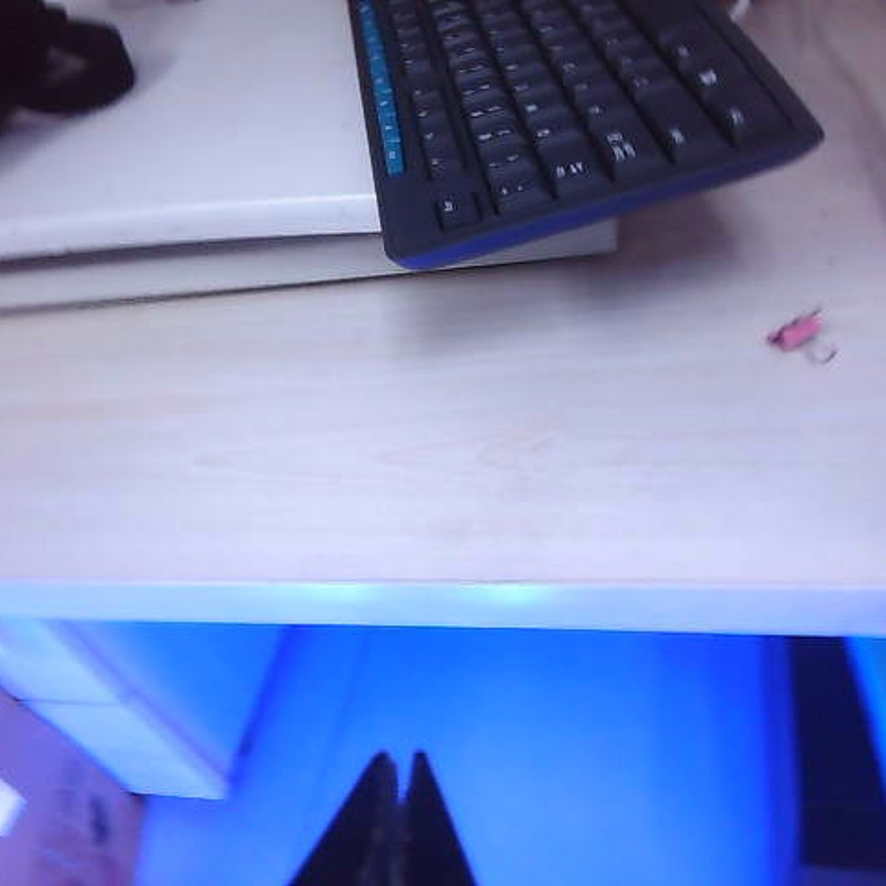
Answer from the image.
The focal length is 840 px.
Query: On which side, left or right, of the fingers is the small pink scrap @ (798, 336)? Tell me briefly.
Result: Going by the photo, right.
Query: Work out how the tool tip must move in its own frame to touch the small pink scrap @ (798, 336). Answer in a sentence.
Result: You'd move 117 mm right, 45 mm down and 217 mm forward.
